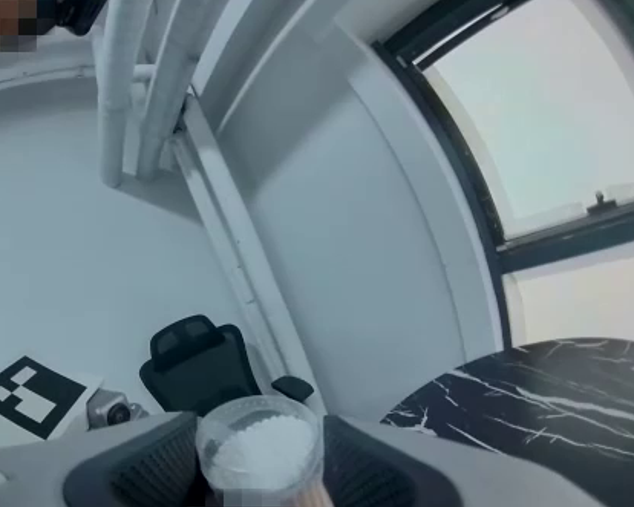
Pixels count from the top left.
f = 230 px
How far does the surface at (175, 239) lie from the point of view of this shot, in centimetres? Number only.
108.5
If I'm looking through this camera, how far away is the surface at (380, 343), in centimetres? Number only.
81.3
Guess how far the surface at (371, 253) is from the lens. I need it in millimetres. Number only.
773
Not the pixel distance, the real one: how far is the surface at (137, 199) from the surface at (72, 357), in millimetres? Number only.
864
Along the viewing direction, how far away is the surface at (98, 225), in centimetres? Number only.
82.3
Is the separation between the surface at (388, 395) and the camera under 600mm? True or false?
false
